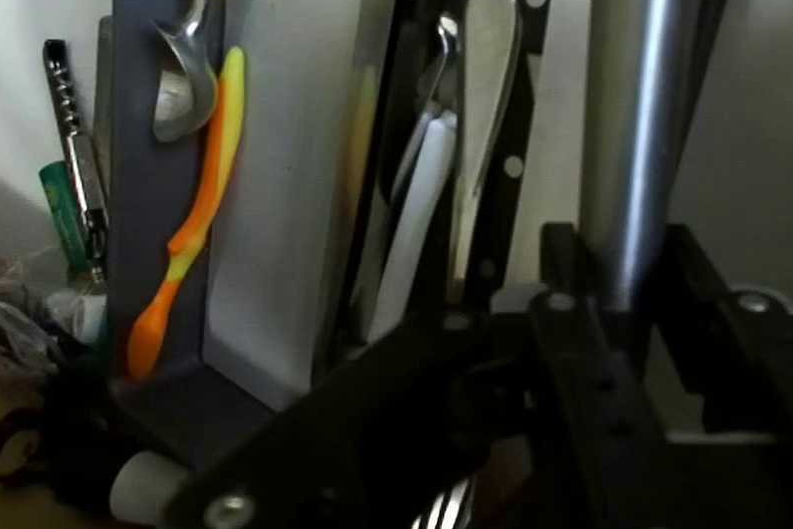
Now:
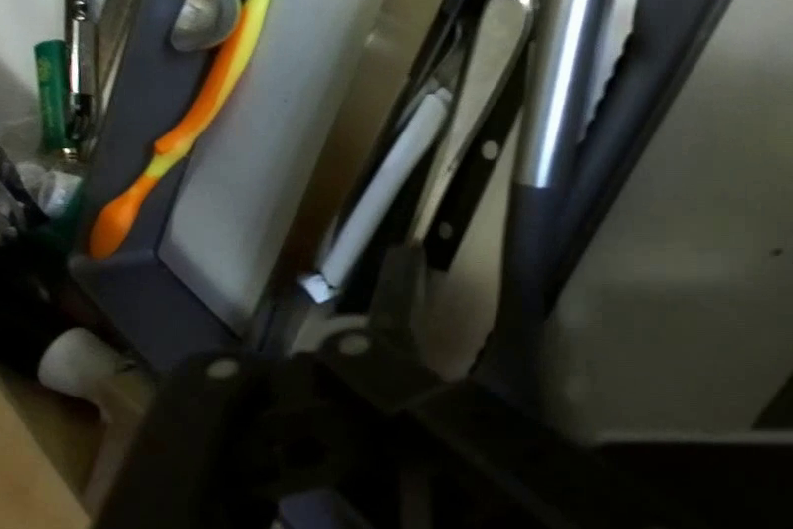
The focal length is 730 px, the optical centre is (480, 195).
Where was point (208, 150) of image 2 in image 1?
[224, 239]
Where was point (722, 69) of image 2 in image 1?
[756, 6]
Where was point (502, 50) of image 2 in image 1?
[498, 51]
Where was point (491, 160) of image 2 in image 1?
[516, 178]
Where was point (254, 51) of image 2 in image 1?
[243, 123]
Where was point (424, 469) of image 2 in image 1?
on the gripper
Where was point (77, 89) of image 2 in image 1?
[86, 206]
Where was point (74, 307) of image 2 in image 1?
[132, 431]
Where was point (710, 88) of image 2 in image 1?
[747, 32]
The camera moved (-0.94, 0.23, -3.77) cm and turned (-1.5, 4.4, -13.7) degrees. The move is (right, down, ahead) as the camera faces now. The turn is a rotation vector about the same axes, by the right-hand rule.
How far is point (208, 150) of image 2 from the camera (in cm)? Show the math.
Same point in image 1: (224, 239)
Lens distortion: small
Without the rotation = (224, 239) rotated by (1.5, -4.4, 13.7) degrees = (159, 151)
Parallax in x = 159 - 208 = -49 px
Pixels from centre = 159 - 480 = -321 px
Depth = (focal length × move right - pixels from centre × move ahead) / parallax = (730 × (-0.94) - (-321) × (-3.77)) / (-49) = (-686.2 - 1210.17) / (-49) = -1896.37 / (-49) = 38.7 cm
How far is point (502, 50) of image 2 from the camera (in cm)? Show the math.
Same point in image 1: (498, 51)
Lens distortion: small
Without the rotation = (498, 51) rotated by (1.5, -4.4, 13.7) degrees = (478, 33)
Parallax in x = 478 - 502 = -24 px
Pixels from centre = 478 - 480 = -2 px
Depth = (focal length × move right - pixels from centre × move ahead) / parallax = (730 × (-0.94) - (-2) × (-3.77)) / (-24) = (-686.2 - 7.54) / (-24) = -693.74 / (-24) = 28.9 cm
